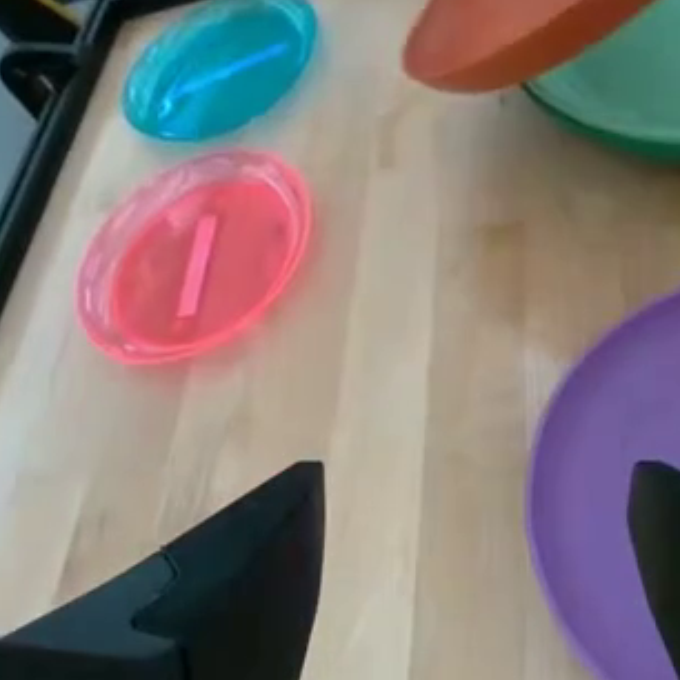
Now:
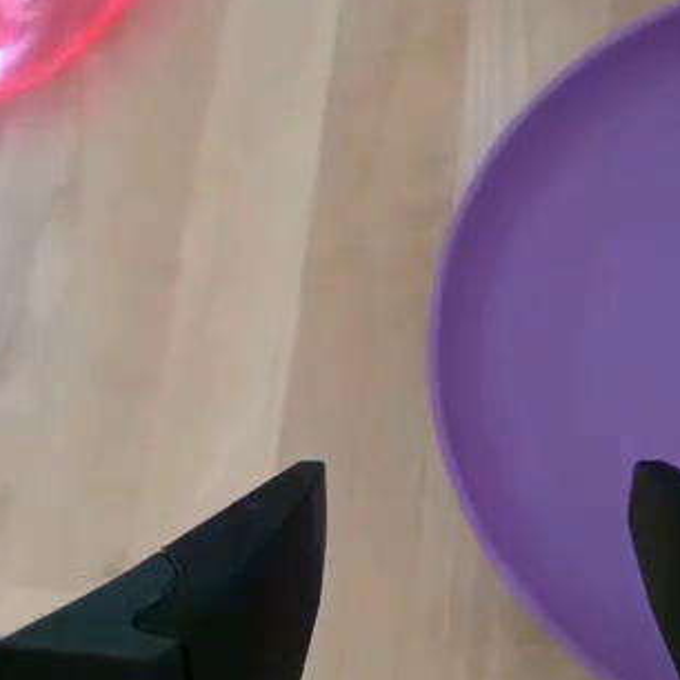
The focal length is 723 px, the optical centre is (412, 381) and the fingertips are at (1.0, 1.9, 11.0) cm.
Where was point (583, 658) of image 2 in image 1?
out of view
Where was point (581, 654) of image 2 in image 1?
out of view
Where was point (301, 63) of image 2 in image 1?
[409, 329]
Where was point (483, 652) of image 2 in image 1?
out of view
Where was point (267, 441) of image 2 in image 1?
[404, 601]
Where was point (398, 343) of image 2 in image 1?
[497, 522]
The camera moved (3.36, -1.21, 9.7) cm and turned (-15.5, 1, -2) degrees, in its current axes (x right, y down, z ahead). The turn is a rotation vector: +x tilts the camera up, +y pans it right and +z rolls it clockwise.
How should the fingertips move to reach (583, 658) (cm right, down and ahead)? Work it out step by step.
Match in image 1: out of view, so can't triangulate
Depth ≈ 16.1 cm
Right of the camera = (x - centre x) * depth / focal length = (583 - 412) * 16.1 / 723 = 3.8 cm
Down from the camera = (y - centre y) * depth / focal length = (658 - 381) * 16.1 / 723 = 6.2 cm
From the fingertips = (right, down, depth) - fingertips = (3.8, 6.2, 16.1) - (1.0, 1.9, 11.0) = (2.8, 4.3, 5.1) cm
Between the fingers? no
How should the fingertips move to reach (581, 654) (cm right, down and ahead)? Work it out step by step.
Match in image 1: out of view, so can't triangulate
Depth ≈ 16.1 cm
Right of the camera = (x - centre x) * depth / focal length = (581 - 412) * 16.1 / 723 = 3.8 cm
Down from the camera = (y - centre y) * depth / focal length = (654 - 381) * 16.1 / 723 = 6.1 cm
From the fingertips = (right, down, depth) - fingertips = (3.8, 6.1, 16.1) - (1.0, 1.9, 11.0) = (2.8, 4.2, 5.1) cm
Between the fingers? no
